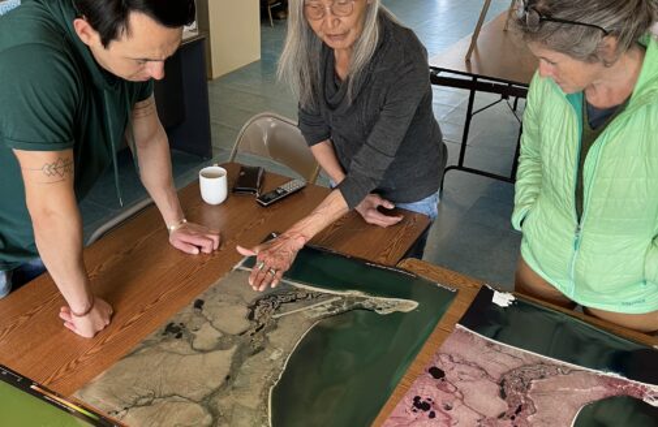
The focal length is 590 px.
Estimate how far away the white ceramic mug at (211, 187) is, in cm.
157.8
